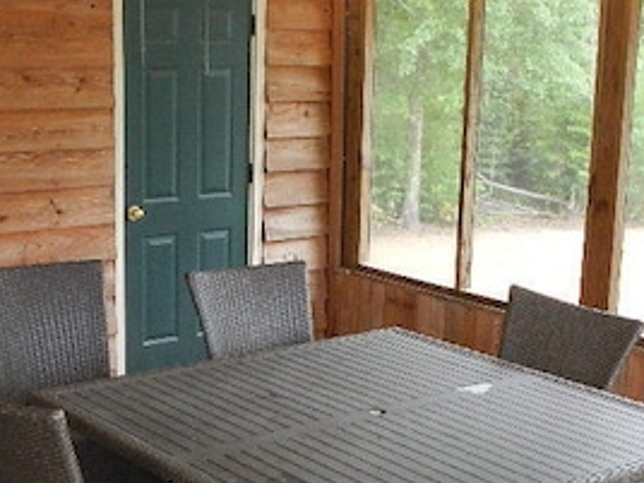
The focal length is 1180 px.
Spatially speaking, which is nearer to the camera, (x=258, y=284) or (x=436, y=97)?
(x=258, y=284)

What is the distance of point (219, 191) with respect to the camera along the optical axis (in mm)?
6017

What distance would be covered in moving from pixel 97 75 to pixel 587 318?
2.62 meters

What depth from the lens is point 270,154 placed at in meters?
6.18

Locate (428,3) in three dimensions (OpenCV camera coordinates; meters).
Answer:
(0.54, -1.20, 6.04)

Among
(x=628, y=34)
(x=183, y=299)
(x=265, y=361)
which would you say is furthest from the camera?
(x=183, y=299)

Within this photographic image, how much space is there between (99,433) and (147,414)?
18cm

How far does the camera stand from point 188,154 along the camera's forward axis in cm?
585

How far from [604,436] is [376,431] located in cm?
63

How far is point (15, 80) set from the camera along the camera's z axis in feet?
17.0

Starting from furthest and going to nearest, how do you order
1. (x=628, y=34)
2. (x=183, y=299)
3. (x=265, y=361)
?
(x=183, y=299), (x=628, y=34), (x=265, y=361)

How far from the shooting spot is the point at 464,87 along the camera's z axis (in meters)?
5.86

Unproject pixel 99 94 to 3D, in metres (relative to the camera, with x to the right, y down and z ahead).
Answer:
(-1.01, -0.67, 5.45)

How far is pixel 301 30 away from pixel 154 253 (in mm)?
1410

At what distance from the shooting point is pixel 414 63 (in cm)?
616

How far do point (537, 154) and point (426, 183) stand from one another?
75cm

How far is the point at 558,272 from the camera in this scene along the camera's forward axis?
562 cm

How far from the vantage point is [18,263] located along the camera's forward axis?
17.5 feet

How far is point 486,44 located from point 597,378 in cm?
237

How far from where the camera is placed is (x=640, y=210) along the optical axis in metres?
5.10

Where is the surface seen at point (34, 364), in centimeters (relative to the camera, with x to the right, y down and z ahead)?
(-98, 42, 405)

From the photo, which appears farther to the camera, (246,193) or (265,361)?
(246,193)

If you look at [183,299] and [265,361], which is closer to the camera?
[265,361]
